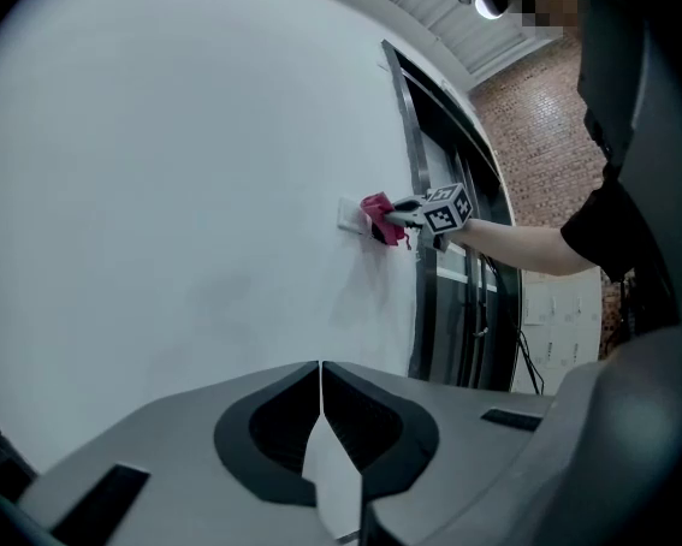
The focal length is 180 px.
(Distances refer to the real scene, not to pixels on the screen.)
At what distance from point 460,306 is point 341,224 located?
1.068 m

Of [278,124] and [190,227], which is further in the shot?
[278,124]

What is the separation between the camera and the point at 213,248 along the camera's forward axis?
0.933 feet

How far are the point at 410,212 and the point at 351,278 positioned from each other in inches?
8.07

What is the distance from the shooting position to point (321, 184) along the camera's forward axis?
41.3cm

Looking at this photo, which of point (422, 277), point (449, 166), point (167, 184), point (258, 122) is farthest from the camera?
point (449, 166)

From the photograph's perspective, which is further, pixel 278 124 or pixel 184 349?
pixel 278 124

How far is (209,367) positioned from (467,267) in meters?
1.455

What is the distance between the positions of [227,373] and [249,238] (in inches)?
10.29

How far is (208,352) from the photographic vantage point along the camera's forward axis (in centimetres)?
26.5

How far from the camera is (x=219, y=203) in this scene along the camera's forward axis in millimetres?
292

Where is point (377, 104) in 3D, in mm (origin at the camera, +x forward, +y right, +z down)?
(585, 168, -708)

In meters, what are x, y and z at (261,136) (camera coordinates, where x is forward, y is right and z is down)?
(0.338, -0.184, -0.324)

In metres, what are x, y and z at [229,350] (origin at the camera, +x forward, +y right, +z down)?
(0.284, -0.202, 0.146)

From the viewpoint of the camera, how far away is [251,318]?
1.024ft

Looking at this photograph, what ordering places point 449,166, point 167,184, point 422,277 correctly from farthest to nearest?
point 449,166 > point 422,277 > point 167,184

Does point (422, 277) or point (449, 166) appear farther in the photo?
point (449, 166)

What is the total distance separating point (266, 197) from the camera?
13.46 inches

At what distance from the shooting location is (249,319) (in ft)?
1.017

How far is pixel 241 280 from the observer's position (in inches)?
12.11

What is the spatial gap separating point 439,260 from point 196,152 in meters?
1.122

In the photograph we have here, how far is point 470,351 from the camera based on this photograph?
1.055 metres

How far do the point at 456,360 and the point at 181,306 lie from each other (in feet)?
4.566
